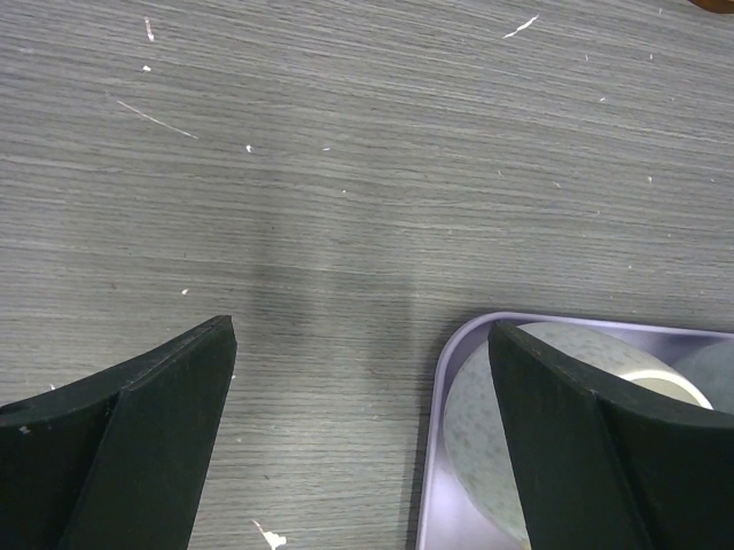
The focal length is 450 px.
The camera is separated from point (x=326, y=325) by 8.6 in.
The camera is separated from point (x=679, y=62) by 10.2 in.
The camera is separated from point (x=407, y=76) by 8.9 in.
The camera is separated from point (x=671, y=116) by 10.2 in.
